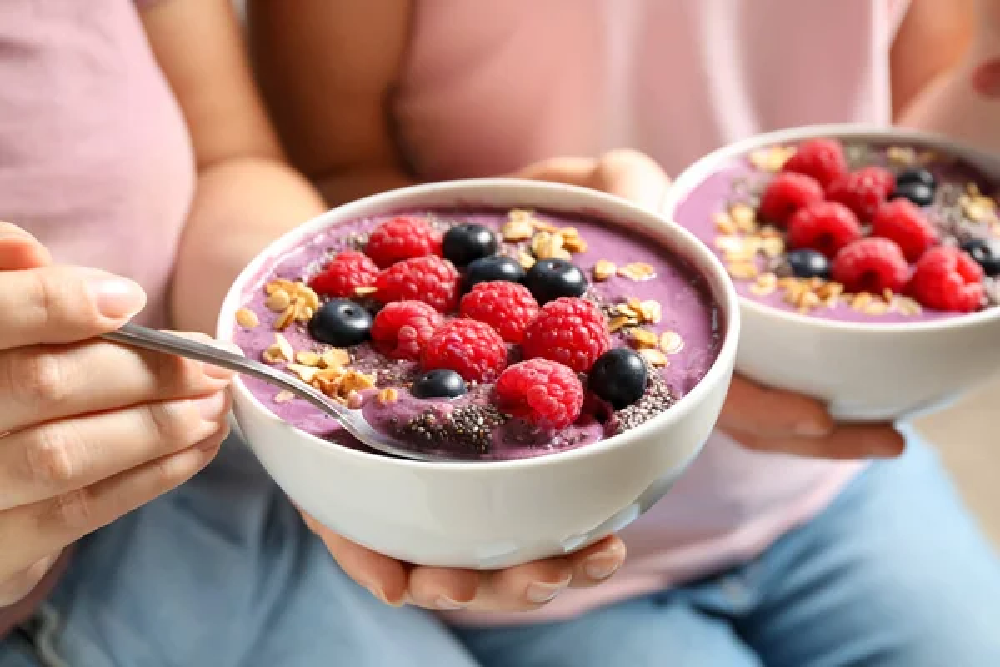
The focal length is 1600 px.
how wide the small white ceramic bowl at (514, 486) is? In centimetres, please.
About 12.7 cm

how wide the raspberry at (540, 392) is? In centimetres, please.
About 2.4 cm

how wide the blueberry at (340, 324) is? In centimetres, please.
About 1.8 cm

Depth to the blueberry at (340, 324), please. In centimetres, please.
About 46.9 cm

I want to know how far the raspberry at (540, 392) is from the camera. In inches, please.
About 16.7 in

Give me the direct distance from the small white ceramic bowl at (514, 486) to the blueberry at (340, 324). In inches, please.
About 3.4 in

